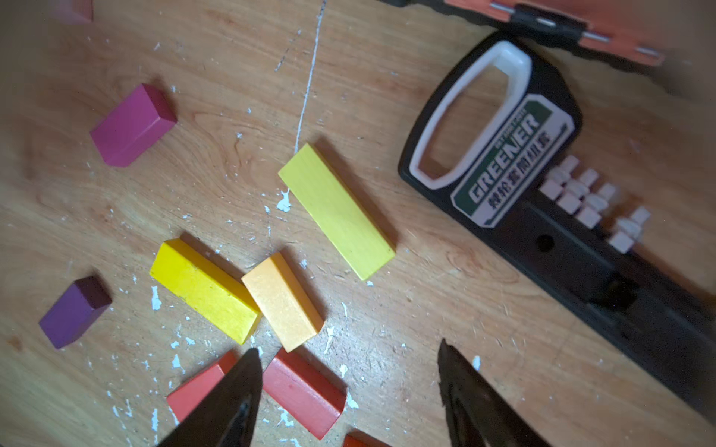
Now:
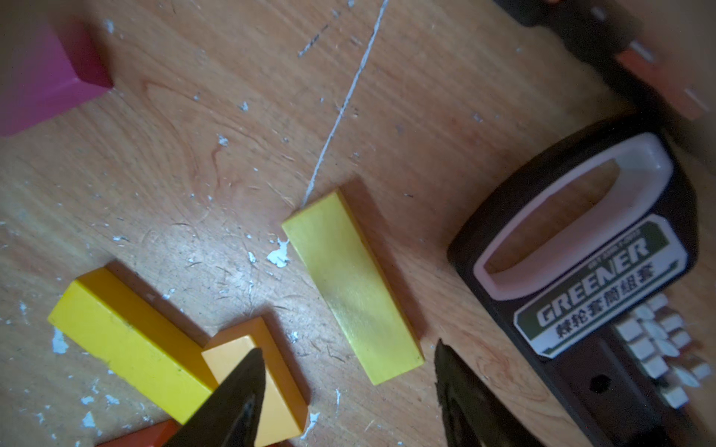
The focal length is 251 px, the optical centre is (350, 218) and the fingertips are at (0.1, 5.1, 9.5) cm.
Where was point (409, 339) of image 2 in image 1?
[379, 237]
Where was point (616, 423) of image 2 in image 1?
[577, 278]
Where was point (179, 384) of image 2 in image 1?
[230, 307]
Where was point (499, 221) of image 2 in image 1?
[417, 131]
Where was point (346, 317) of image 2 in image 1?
[332, 231]
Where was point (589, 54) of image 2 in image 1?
[444, 9]
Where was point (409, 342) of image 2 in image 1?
[379, 238]
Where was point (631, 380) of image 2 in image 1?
[572, 235]
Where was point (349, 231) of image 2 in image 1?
[320, 166]
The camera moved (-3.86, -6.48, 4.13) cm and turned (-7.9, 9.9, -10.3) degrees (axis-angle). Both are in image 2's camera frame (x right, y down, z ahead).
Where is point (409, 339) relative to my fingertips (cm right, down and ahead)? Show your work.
Match in image 1: (379, 237)
Lens distortion: small
Corrected for the turn = (379, 237) rotated by (7.9, -9.9, 10.3) degrees = (335, 203)
Shift in y = 203 - 339 = -136 px
Pixels from centre = 203 - 218 = -15 px
Depth = (focal length · move down - pixels from centre · move ahead) / shift = (251 · (-6.48) - (-15) · 4.13) / (-136) = (-1626.48 - (-61.95)) / (-136) = -1564.53 / (-136) = 11.5 cm
Right of the camera ≈ 2.7 cm
Down from the camera ≈ 5.2 cm
Offset = (right, down, depth) - fingertips = (2.7, 5.2, 11.5) - (0.1, 5.1, 9.5) = (2.6, 0.1, 2.0) cm
If I closed now, would that point be between the fingertips? no
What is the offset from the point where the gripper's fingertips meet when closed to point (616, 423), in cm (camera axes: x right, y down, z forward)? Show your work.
Match in image 1: (577, 278)
Lens distortion: small
Corrected for the turn = (577, 278) rotated by (7.9, -9.9, 10.3) degrees = (494, 268)
Shift in y = 268 - 423 = -155 px
Pixels from centre = 268 - 218 = 50 px
Depth = (focal length · move down - pixels from centre · move ahead) / shift = (251 · (-6.48) - 50 · 4.13) / (-155) = (-1626.48 - 206.5) / (-155) = -1832.98 / (-155) = 11.8 cm
Right of the camera ≈ 12.5 cm
Down from the camera ≈ 9.0 cm
Offset = (right, down, depth) - fingertips = (12.5, 9.0, 11.8) - (0.1, 5.1, 9.5) = (12.4, 3.9, 2.3) cm
If I closed now, would that point be between the fingertips? no
